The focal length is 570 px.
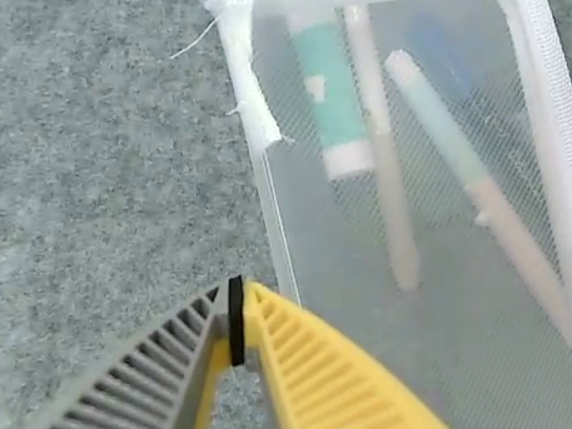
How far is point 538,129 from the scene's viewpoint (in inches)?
9.07

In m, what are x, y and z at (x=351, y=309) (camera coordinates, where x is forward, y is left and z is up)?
(0.232, -0.026, -0.038)

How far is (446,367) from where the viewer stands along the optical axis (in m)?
0.23

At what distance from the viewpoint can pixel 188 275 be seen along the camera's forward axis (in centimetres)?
22.7

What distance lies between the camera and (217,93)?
232mm

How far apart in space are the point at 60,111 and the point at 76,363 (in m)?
0.10

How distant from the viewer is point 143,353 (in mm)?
103

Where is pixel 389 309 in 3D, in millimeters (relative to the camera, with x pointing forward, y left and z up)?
(233, -42, -39)

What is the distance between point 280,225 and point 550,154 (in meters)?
0.11

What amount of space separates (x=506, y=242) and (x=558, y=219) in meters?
0.02

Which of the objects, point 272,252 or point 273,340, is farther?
point 272,252

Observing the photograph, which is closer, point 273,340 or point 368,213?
point 273,340

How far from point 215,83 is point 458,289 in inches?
5.14

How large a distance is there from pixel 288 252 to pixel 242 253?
0.062 ft

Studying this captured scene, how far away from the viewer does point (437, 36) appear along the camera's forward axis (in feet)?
0.79

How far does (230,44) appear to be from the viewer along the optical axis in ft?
0.77

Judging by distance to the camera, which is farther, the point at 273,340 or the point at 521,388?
the point at 521,388

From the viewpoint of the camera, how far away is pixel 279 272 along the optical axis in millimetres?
230

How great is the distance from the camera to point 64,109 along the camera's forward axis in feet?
0.74

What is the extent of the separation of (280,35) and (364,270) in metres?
0.10

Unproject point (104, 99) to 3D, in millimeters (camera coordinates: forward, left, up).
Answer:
(228, 73, 47)
